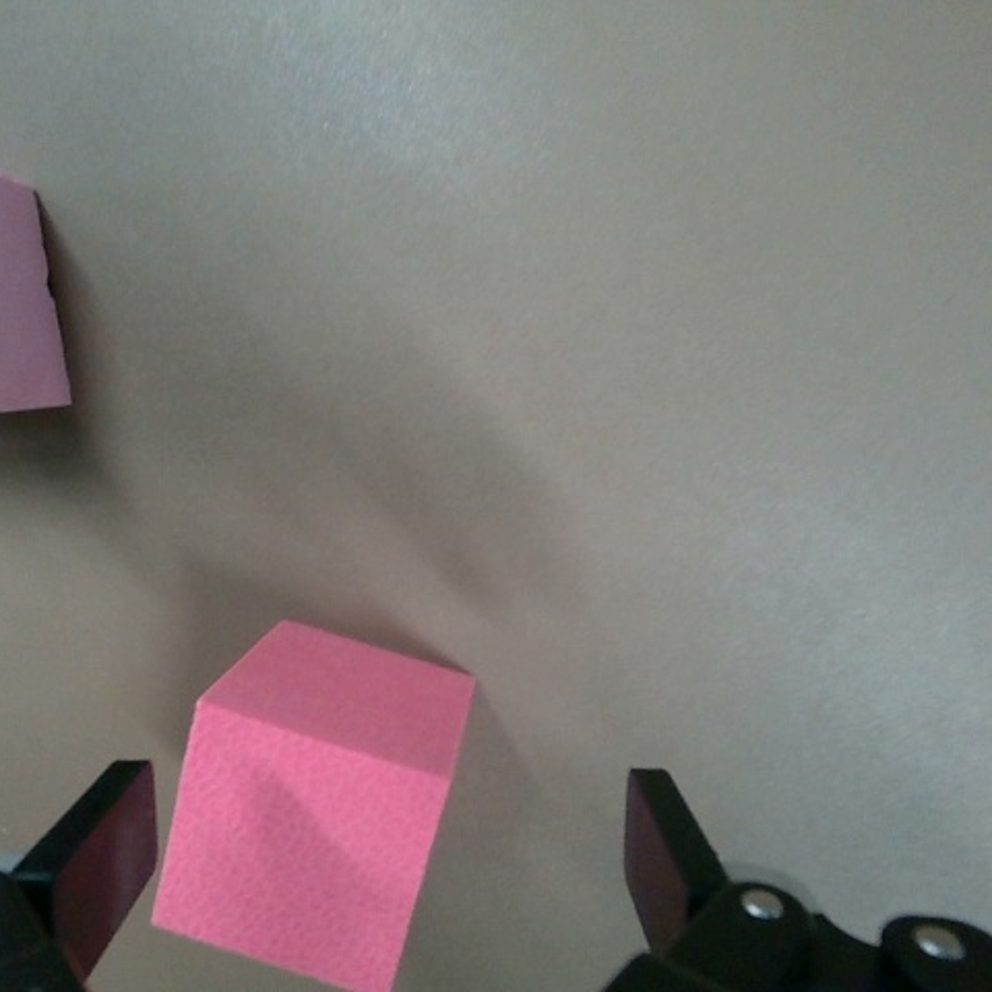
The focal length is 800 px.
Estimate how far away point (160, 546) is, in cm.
23.6
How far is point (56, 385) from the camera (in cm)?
22.5
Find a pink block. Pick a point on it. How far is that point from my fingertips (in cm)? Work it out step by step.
Where the fingertips would meet: pixel (392, 807), depth: about 16.4 cm
Pink block: pixel (323, 745), depth: about 17.5 cm
Ahead = object depth - fingertip depth = 17.5 - 16.4 = 1.1 cm
Right of the fingertips: about -1.6 cm
Down from the fingertips: about -1.0 cm
Straight-line distance = sqrt(ahead^2 + right^2 + down^2) = sqrt(1.1^2 + (-1.6)^2 + (-1.0)^2) = 2.2 cm
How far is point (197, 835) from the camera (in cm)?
18.2
